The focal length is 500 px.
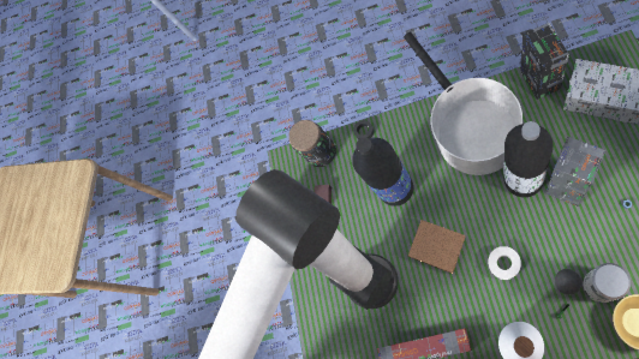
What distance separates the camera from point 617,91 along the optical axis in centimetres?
101.5

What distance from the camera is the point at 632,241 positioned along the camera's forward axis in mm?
997

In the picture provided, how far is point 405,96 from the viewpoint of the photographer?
199.8cm

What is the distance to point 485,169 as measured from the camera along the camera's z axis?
3.617ft

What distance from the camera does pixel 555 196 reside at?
3.482 feet

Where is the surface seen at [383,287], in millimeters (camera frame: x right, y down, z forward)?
(138, 222, 1056)

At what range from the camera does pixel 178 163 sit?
2268 millimetres

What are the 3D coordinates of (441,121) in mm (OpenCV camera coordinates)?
(301, -142, 1195)

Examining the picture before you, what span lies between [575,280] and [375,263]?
0.405m

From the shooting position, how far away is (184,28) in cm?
235.0

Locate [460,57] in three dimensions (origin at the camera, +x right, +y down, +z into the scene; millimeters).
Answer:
(580, -502, 1964)

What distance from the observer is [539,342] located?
2.734 ft

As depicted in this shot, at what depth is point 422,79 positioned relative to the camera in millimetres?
1994
